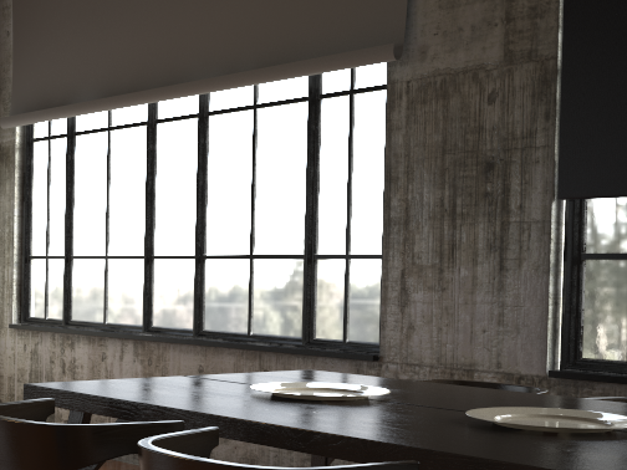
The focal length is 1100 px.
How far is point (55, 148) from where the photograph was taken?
371 inches

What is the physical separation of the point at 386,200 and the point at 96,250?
125 inches

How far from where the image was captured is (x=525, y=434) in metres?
3.20

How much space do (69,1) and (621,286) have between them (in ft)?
17.7

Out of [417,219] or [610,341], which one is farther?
[417,219]

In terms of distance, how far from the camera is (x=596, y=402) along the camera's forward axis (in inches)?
166

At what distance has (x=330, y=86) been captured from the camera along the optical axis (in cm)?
719

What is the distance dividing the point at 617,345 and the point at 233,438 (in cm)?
296

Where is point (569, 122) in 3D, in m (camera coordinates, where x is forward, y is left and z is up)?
(5.88, -1.31, 0.57)

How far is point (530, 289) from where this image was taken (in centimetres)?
596

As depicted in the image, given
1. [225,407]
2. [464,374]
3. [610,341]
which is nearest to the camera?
[225,407]

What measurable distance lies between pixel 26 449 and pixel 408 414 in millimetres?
1230

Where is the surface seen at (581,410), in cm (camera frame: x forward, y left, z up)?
(366, -87, -58)

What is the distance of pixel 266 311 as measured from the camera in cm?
750

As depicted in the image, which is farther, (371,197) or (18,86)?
(18,86)

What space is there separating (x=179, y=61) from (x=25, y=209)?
8.11ft

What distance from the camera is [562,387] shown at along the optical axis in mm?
5791

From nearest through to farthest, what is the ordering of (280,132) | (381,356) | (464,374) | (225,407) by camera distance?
(225,407) < (464,374) < (381,356) < (280,132)

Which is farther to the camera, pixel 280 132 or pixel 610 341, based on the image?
pixel 280 132

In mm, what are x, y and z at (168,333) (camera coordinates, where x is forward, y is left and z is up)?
(8168, 1084, -739)

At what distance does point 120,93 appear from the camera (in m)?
8.52

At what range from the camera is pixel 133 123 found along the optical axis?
863 cm

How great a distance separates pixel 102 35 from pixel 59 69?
2.12 feet
